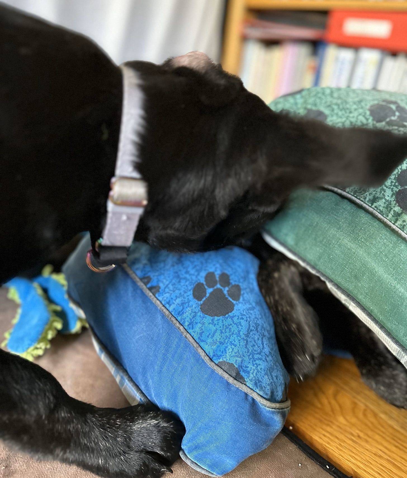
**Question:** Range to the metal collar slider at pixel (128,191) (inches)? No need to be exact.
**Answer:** 18 in

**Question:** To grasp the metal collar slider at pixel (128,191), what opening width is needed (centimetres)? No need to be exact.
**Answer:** 3 cm

